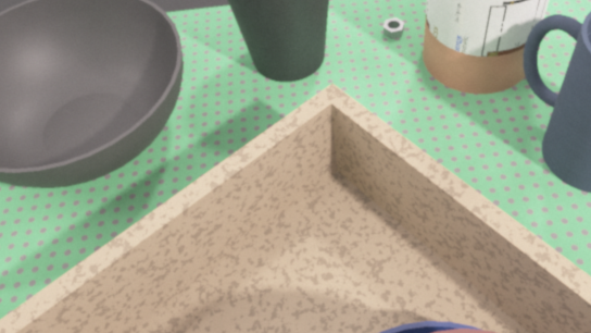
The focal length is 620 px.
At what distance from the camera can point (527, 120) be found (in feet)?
1.50

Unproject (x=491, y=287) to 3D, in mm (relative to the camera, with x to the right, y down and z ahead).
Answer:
(117, 72, 362)

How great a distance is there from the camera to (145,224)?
347 millimetres

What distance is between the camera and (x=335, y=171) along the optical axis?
0.44m

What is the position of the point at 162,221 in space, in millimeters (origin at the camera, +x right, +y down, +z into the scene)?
(-74, 31, 347)

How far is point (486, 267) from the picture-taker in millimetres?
353

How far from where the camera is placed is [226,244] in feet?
1.32

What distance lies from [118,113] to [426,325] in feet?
0.98

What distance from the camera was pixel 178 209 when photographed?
1.151ft

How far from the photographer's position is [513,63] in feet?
1.49

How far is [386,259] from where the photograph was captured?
15.65 inches

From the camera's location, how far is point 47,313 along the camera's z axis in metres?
0.32

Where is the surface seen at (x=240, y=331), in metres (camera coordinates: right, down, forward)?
(-0.033, 0.101, 0.380)
